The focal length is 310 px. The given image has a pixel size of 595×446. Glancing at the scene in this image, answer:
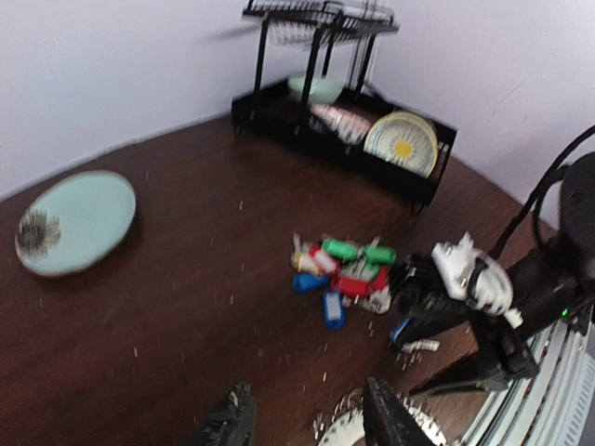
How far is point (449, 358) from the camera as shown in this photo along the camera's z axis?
1.033 feet

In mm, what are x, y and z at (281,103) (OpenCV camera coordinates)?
(-56, -286, 656)

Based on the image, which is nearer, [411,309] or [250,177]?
[411,309]

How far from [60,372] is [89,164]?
0.392 metres

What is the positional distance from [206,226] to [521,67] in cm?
70.5

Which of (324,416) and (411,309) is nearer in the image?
(411,309)

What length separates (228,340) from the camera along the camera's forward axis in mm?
303

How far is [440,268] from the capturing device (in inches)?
6.34

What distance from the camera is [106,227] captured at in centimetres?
37.3

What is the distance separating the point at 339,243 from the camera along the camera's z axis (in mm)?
408

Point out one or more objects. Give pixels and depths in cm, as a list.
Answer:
- loose keys [346, 269]: 38.6 cm

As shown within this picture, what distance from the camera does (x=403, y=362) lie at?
0.307 m

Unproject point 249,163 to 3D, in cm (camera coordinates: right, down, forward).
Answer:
(-9.9, -11.9, 52.8)

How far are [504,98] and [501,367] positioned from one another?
65.2cm

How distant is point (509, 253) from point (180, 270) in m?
0.508

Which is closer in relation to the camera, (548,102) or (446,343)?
(446,343)

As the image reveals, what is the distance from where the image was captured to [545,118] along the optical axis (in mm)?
515

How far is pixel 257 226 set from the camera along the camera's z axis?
0.424 metres
